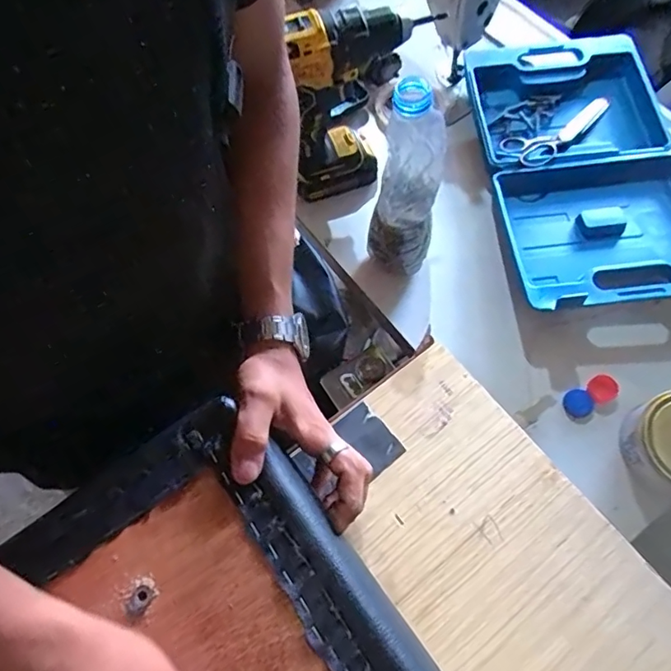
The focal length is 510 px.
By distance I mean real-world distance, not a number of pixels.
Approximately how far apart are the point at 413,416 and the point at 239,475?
0.201 meters

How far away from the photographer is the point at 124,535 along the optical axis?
1.126 ft

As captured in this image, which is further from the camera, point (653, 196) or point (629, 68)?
point (629, 68)

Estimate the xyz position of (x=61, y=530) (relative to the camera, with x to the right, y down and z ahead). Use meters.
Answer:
(-0.183, 0.130, 0.344)

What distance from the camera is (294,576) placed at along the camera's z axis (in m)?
0.327

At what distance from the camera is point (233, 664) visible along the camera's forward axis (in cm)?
31.1

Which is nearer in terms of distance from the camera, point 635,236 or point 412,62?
point 635,236

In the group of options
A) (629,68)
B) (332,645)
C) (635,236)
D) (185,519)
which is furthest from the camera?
(629,68)

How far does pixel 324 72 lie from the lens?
1.696ft

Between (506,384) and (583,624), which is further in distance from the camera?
(506,384)

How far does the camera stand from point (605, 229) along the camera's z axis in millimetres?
644

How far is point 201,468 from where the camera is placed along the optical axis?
356 mm

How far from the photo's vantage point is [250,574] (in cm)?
33.0

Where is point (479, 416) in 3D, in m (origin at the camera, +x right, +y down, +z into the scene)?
(0.135, 0.076, 0.482)

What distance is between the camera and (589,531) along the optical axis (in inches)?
17.23

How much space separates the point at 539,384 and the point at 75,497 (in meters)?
0.474

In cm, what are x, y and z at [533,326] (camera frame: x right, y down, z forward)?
(24.1, -1.1, 62.5)

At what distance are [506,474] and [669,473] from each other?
0.629 feet

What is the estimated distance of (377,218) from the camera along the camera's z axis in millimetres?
572

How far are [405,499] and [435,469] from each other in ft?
0.125

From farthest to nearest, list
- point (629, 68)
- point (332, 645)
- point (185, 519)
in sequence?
point (629, 68) > point (185, 519) > point (332, 645)

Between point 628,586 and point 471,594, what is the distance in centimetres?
12.5

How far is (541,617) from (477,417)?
0.168 meters
